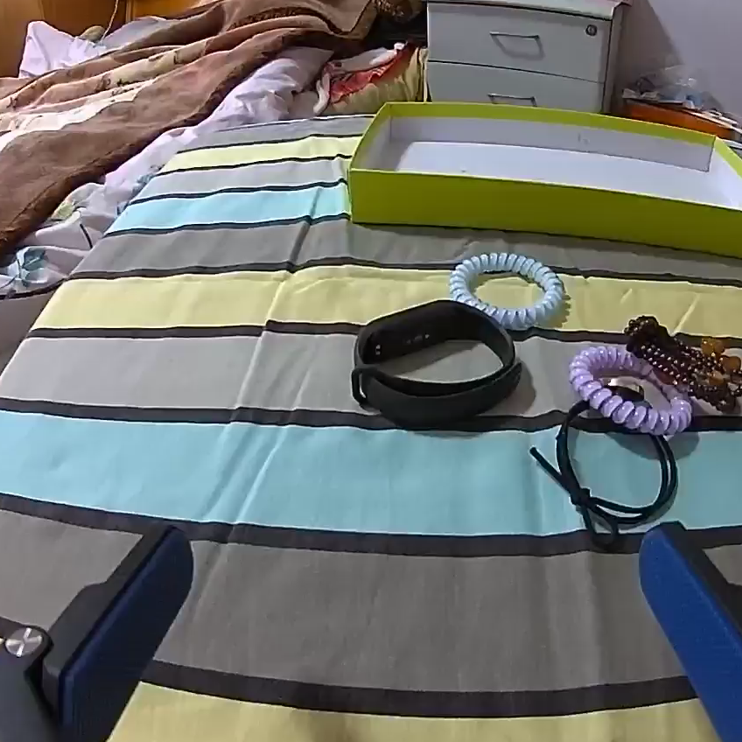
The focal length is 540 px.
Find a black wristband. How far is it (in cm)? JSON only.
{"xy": [409, 402], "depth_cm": 19.0}
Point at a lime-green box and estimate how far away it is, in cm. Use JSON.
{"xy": [438, 178], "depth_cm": 27.6}
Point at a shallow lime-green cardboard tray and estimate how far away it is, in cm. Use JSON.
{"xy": [380, 193], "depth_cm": 28.8}
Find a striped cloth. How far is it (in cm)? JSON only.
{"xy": [404, 690], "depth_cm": 12.7}
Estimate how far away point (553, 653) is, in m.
0.134
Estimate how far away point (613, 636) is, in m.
0.136
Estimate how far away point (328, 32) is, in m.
0.966
